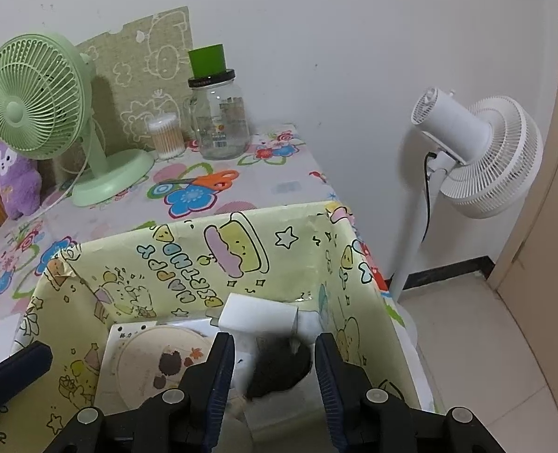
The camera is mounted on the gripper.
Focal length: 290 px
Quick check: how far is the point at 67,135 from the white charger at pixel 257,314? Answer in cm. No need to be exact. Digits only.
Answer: 38
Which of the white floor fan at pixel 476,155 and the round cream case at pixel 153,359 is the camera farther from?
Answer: white floor fan
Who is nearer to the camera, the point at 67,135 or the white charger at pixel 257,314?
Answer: white charger at pixel 257,314
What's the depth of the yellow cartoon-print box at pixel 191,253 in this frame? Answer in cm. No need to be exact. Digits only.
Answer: 17
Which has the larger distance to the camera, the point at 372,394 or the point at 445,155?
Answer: point at 445,155
